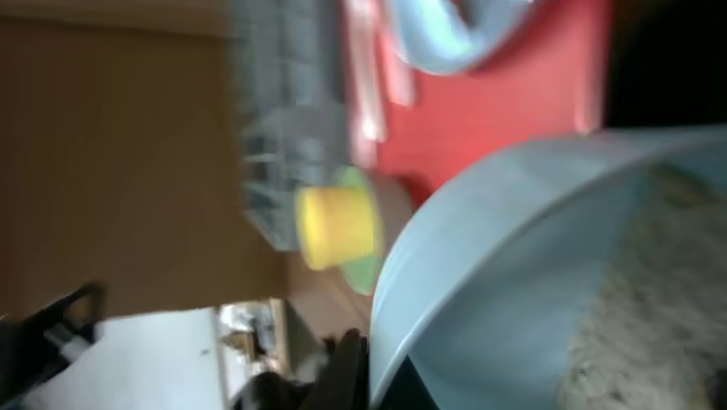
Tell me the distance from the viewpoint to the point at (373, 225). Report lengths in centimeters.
34.1 cm.
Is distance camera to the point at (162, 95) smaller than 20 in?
Nope.
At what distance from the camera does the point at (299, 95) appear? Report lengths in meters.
0.450 m.
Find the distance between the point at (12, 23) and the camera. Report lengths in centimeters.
88.2 cm.
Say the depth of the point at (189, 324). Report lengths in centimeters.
211.1 cm.
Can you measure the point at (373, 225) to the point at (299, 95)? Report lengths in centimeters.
19.7 cm.
